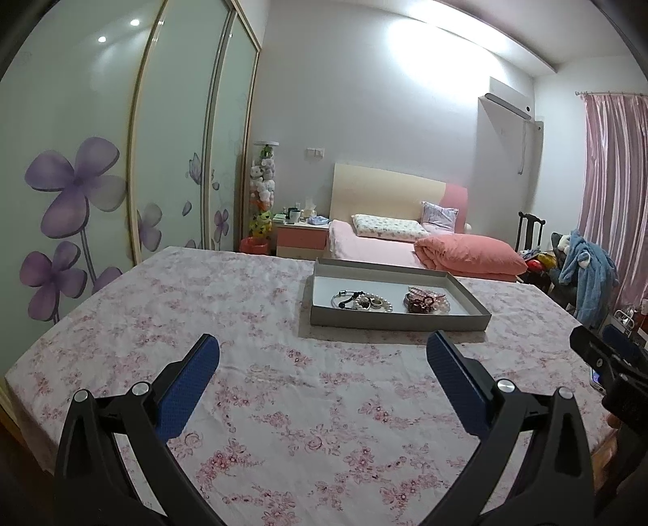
<question>Next: the point at (162, 216) or the point at (393, 227), which is closer to the camera?</question>
<answer>point at (162, 216)</answer>
<question>Is the point at (313, 214) nearer to the point the photo was taken from than the point at (227, 308)? True or false?</question>
<answer>false</answer>
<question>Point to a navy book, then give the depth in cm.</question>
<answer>not in this picture</answer>
